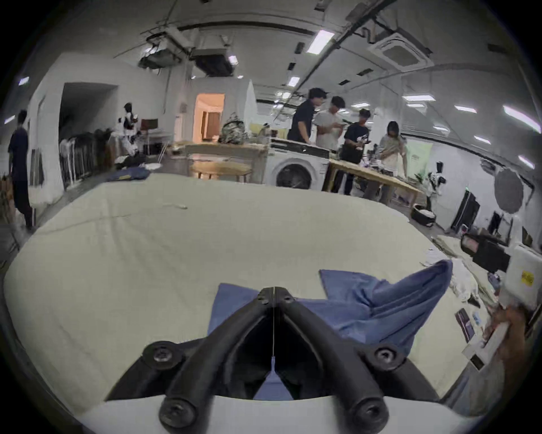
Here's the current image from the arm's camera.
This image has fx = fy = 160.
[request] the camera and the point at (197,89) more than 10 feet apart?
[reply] Yes
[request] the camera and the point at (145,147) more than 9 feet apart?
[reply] Yes
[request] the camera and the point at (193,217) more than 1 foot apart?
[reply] Yes
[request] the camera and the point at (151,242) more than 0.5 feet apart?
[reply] Yes
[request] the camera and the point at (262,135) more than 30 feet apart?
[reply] No
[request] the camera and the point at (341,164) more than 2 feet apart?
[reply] Yes
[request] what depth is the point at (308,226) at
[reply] 2 feet
